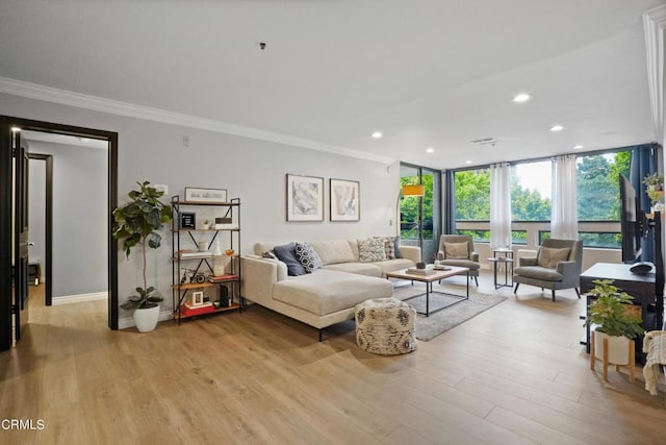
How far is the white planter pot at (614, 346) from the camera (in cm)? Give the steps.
Edge pixels: (594, 346), (629, 346)
True span ≈ 26.4 cm
Span in pixels = 629 - 594 = 35 px
Focal length ≈ 310 px
Depth = focal length * true span / span in pixels = 310 * 26.4 / 35 = 233.8 cm
